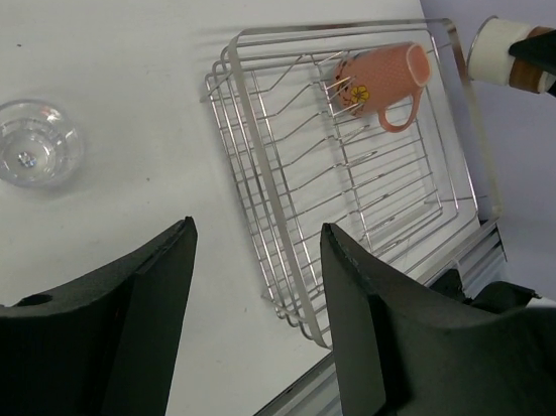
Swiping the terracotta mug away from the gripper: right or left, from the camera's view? right
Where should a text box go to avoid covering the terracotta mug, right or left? left
